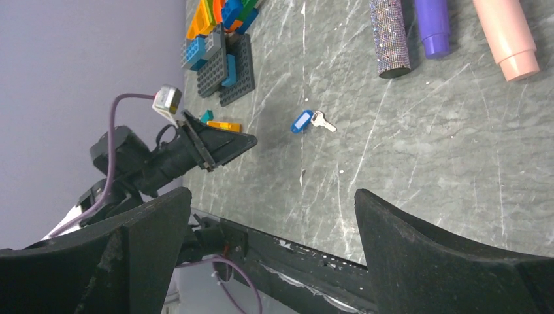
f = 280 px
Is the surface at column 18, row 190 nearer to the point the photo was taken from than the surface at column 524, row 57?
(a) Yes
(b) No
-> b
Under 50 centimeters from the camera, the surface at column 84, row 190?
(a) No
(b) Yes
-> a
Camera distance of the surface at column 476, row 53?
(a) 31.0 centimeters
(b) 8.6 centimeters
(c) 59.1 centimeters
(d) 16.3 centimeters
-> a
